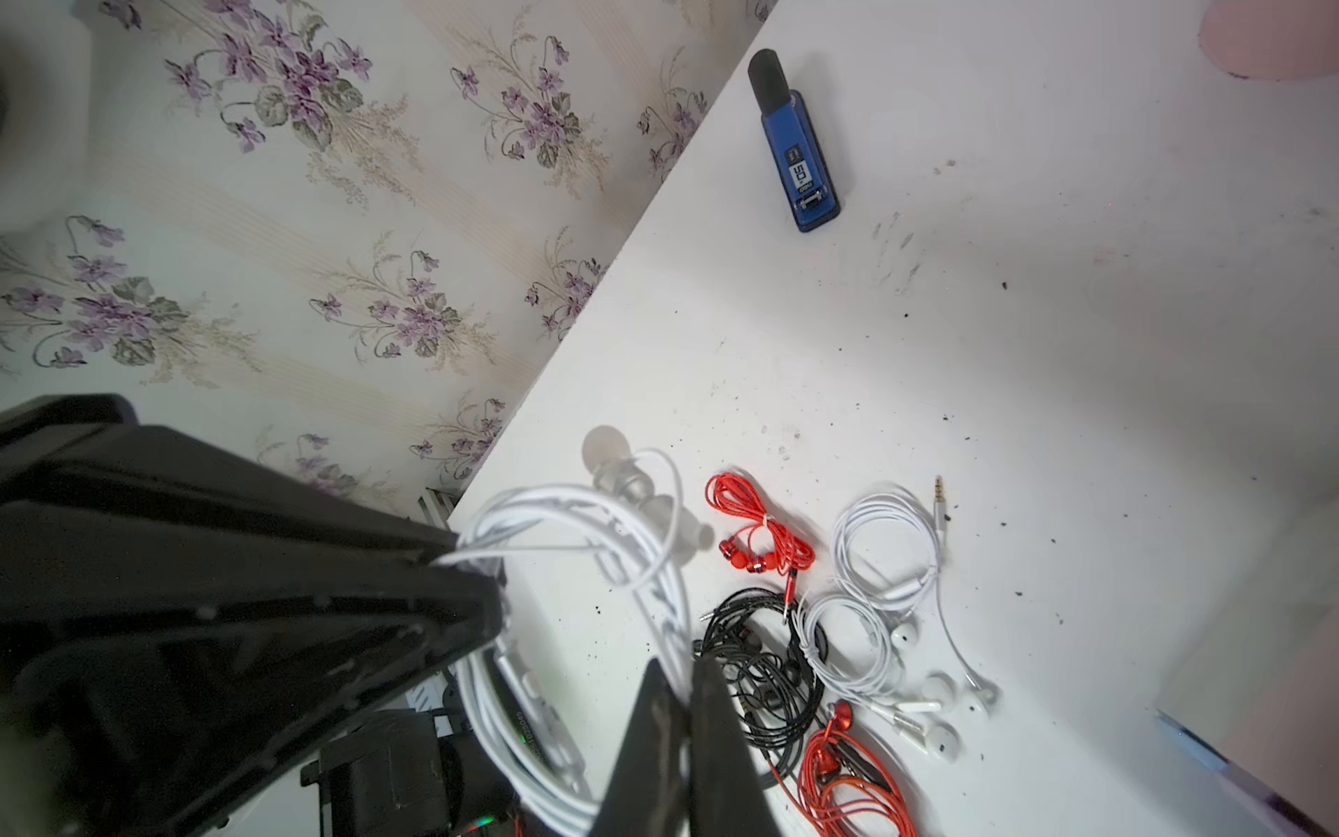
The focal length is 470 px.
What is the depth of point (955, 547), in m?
0.28
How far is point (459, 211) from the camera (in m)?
0.47
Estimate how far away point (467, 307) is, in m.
0.52
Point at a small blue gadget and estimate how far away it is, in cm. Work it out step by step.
Location: (788, 129)
Endpoints: (761, 49), (821, 224)
Apparent span = sqrt((821 - 761)^2 + (224 - 49)^2) = 185 px
Physical span: about 15.3 cm
Depth = focal length * physical span / apparent span = 470 * 15.3 / 185 = 38.9 cm
